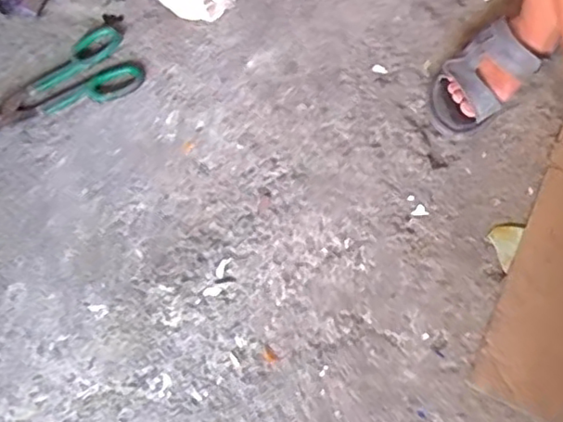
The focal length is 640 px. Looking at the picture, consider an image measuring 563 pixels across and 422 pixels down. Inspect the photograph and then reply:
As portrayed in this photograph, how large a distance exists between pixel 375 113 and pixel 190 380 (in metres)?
0.436

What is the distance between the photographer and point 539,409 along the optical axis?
0.779 m

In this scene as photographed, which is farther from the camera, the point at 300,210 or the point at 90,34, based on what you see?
the point at 90,34

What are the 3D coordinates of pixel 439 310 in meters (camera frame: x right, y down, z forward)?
(0.205, 0.128, 0.831)

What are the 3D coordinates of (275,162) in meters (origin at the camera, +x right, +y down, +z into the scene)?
(-0.008, -0.069, 0.912)

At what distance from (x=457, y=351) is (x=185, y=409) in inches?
13.62

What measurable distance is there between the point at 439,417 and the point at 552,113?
0.458 meters

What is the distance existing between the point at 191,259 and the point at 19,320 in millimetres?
233

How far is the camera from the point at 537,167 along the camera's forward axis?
33.79 inches

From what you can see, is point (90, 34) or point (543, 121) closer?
point (543, 121)

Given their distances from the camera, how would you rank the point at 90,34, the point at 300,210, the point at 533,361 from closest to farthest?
the point at 533,361
the point at 300,210
the point at 90,34

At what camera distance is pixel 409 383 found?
2.654ft

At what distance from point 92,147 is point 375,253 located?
43.7cm

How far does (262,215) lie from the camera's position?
89.6 cm

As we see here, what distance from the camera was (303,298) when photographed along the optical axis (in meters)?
0.861

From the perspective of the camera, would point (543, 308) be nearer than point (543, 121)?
Yes

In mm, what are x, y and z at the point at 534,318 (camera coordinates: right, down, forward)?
(325, 139, 811)

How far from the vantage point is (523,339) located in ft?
2.643

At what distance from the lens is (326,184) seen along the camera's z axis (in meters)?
0.895

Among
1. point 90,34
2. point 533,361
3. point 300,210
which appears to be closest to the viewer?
point 533,361

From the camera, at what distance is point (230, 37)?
3.184ft

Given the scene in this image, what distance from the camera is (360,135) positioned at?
90.9 cm

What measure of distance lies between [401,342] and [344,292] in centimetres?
9.7
